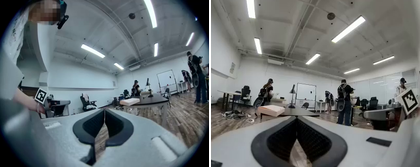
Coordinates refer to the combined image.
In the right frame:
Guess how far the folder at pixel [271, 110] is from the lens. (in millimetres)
738 millimetres
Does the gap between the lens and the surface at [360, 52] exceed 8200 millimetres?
no
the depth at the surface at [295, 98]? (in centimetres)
484.4 centimetres
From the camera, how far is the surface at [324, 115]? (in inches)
182.9 inches
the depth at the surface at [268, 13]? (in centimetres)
165.1 centimetres
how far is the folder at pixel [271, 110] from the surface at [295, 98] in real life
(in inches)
166.6 inches
